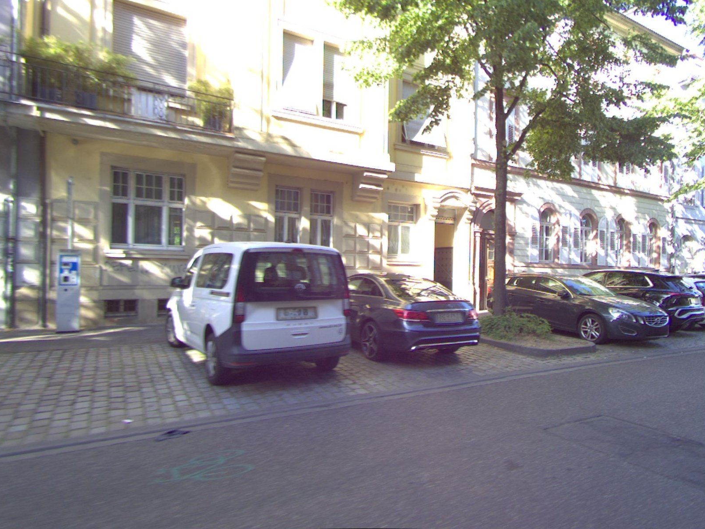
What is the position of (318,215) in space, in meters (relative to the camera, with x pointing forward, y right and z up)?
(13.10, -1.01, 1.42)

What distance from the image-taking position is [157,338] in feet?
28.6

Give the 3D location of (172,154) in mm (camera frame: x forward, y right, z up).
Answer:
(11041, -4478, 2644)

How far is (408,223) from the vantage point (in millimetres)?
14735

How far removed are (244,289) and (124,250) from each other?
21.8 ft

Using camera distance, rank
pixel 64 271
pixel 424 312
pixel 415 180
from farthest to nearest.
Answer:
1. pixel 415 180
2. pixel 64 271
3. pixel 424 312

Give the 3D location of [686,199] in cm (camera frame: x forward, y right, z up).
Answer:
(2317, 1845, 348)

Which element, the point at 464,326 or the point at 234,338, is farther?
the point at 464,326

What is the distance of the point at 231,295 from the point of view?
5199 millimetres

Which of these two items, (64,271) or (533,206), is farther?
(533,206)

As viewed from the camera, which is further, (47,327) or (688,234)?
(688,234)

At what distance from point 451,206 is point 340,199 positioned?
178 inches

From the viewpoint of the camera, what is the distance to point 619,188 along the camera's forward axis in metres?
19.9

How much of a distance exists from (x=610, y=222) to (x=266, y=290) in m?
19.4

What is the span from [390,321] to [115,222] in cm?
782

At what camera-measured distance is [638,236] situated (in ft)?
68.2

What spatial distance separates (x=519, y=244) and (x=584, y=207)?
4.48 meters

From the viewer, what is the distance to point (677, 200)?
22.5 m

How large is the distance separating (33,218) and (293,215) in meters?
6.01

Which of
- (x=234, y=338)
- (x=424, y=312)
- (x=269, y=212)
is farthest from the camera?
(x=269, y=212)

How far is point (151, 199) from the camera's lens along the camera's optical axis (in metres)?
11.1

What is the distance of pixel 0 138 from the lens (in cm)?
948

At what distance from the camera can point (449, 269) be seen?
52.0 feet
